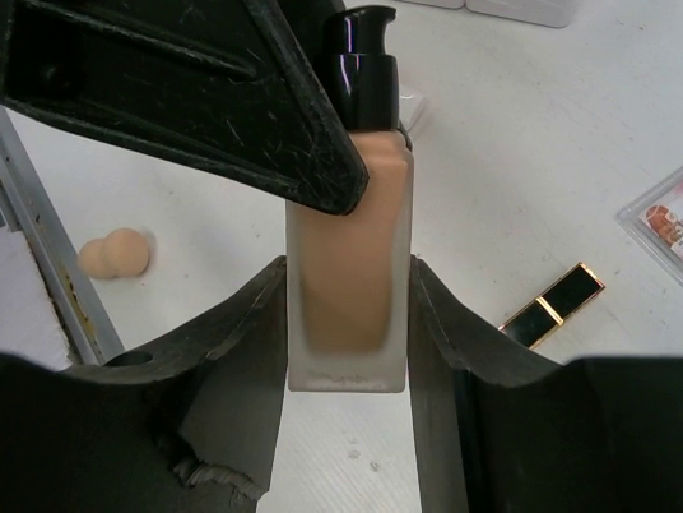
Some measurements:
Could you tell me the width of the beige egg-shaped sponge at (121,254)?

I'd put it at 3.6cm.

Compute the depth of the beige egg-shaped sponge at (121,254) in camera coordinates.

Estimated at 38.0cm.

